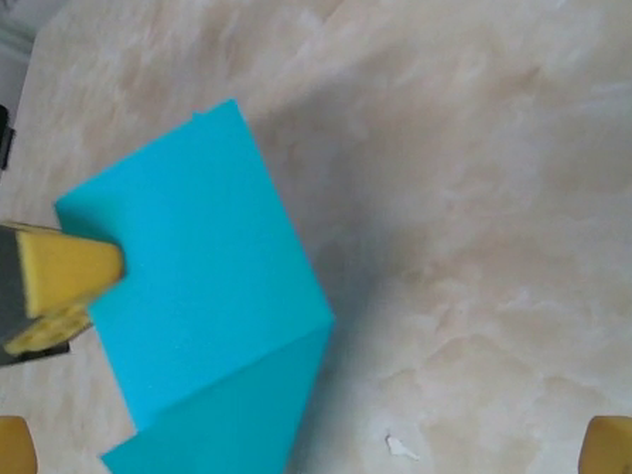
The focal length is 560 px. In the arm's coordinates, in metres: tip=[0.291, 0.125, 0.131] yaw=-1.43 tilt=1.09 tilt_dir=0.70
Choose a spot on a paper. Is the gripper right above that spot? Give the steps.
Paper: pixel (215, 324)
Going straight down, the gripper lands at: (583, 455)
Gap right in the image: about -0.104 m
Gap up in the image: about 0.049 m
Image right, in the arm's axes = (cos(yaw), sin(yaw)) = (cos(-1.43), sin(-1.43)) = (0.140, -0.990)
Image up, in the arm's axes = (-sin(yaw), cos(yaw)) = (0.990, 0.140)
Move = gap right * image right + gap up * image up = -0.104 * (0.140, -0.990) + 0.049 * (0.990, 0.140) = (0.034, 0.110) m
Goal = tip + move = (0.291, 0.125) + (0.034, 0.110) = (0.325, 0.235) m
Length of the move = sqrt(0.034^2 + 0.110^2) = 0.115 m
Lined up (within 0.02 m)? 0.115 >= 0.02, so no
